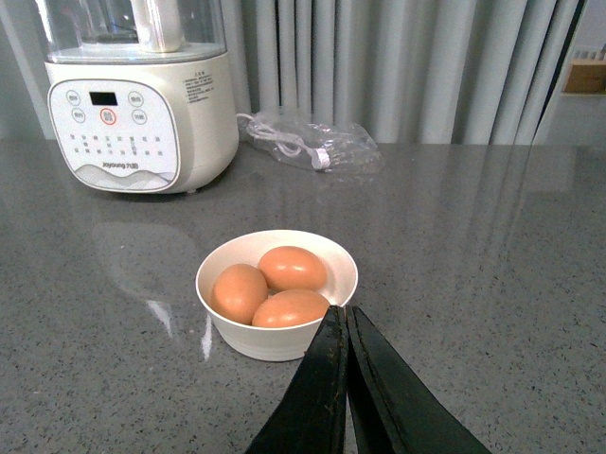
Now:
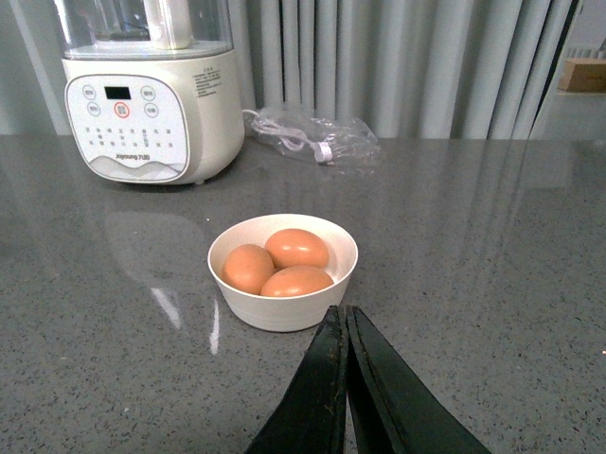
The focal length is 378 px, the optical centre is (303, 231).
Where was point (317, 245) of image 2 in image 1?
[314, 264]
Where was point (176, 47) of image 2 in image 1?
[166, 50]
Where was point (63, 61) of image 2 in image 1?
[47, 65]
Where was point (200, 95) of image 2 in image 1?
[191, 100]
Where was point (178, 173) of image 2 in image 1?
[168, 182]
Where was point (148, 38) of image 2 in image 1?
[136, 40]
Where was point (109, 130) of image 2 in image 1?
[95, 138]
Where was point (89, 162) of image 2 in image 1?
[74, 170]
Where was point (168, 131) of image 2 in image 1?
[157, 139]
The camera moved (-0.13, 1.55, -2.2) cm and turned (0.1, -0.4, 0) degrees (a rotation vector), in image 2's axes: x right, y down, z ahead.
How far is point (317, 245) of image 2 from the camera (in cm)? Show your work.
In image 1: (314, 264)
Lens distortion: small
Without the rotation = (314, 264) rotated by (-0.1, 0.4, 0) degrees = (317, 265)
Parallax in y = 265 - 245 = 20 px
Pixels from centre = 265 - 231 = 34 px
Depth = (focal length × move down - pixels from centre × move ahead) / parallax = (378 × 1.55 - 34 × (-2.2)) / 20 = (585.9 - (-74.8)) / 20 = 660.7 / 20 = 33.0 cm
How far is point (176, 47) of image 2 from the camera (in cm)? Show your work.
In image 1: (166, 50)
Lens distortion: small
Without the rotation = (166, 50) rotated by (-0.1, 0.4, 0) degrees = (169, 51)
Parallax in x = 169 - 176 = -7 px, too small to triangulate
Depth ≈ 44.6 cm
